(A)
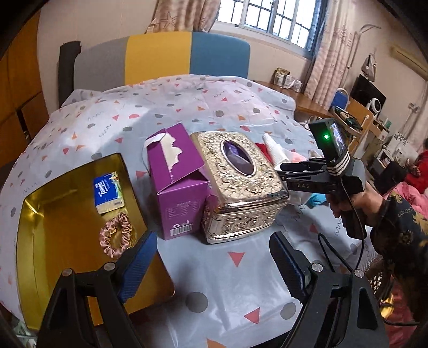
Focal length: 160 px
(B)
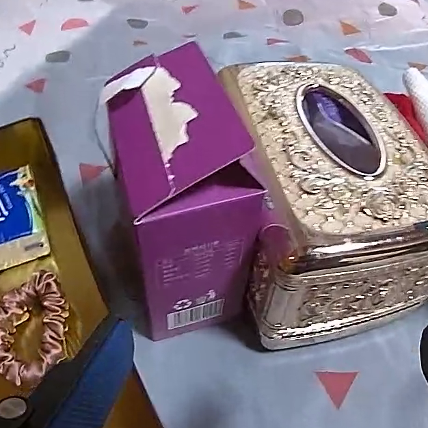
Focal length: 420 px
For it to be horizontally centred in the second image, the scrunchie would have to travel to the right.
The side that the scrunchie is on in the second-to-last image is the left.
